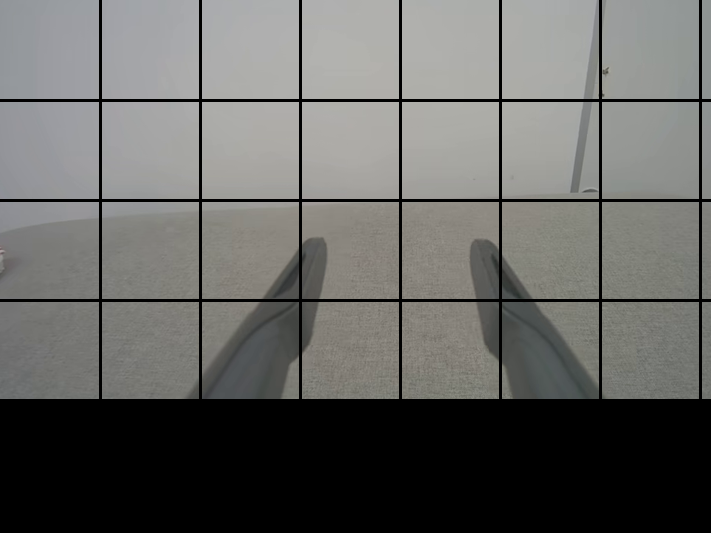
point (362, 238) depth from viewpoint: 38.5 cm
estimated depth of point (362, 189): 66.1 cm
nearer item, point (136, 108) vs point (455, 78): Point (455, 78)
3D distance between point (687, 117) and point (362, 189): 58.1 cm
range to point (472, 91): 56.4 cm
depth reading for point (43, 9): 58.4 cm
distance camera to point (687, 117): 56.2 cm
